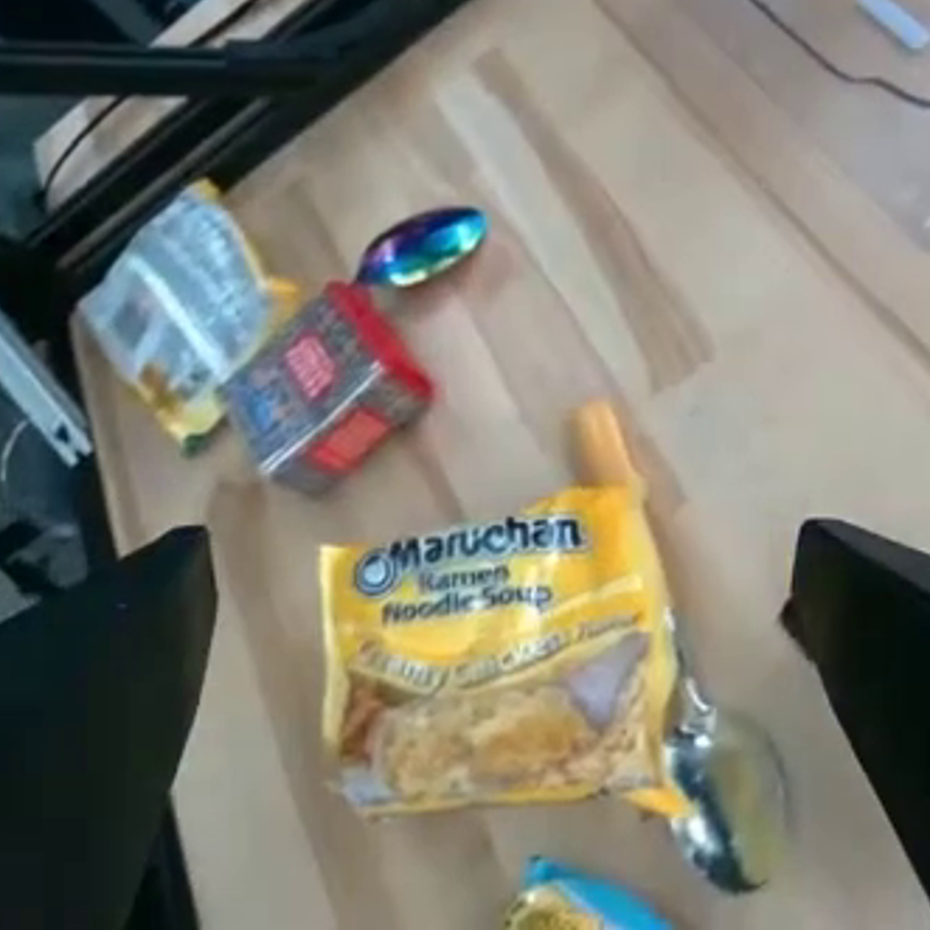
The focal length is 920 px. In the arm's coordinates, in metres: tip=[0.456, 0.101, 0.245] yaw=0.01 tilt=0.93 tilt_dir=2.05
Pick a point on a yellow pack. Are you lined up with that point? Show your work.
Yellow pack: pixel (498, 636)
Going straight down, the gripper lands at: (863, 750)
Offset right in the image ~ -0.112 m
Offset up in the image ~ 0.041 m
Image right, in the arm's axes = (cos(yaw), sin(yaw)) = (cos(0.01), sin(0.01)) = (1.000, 0.010)
Image up, in the arm's axes = (-sin(yaw), cos(yaw)) = (-0.010, 1.000)
Move = offset right * image right + offset up * image up = -0.112 * (1.000, 0.010) + 0.041 * (-0.010, 1.000) = (-0.112, 0.040) m
Goal = tip + move = (0.456, 0.101) + (-0.112, 0.040) = (0.344, 0.141) m
Distance to move = sqrt((-0.112)**2 + 0.040**2) = 0.119 m
Lined up (within 0.02 m)? 0.119 >= 0.02, so no
